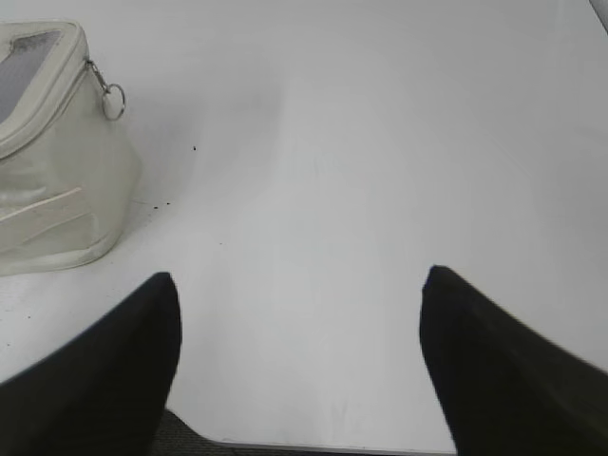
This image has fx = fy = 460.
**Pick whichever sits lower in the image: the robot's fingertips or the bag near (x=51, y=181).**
The robot's fingertips are lower in the image.

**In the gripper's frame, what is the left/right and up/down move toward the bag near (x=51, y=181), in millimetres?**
You'd move 164 mm to the left and 40 mm down.

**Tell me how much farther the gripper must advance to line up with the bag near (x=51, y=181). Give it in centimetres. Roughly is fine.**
20 cm.

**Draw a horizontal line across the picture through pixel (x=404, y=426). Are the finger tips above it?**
Yes.

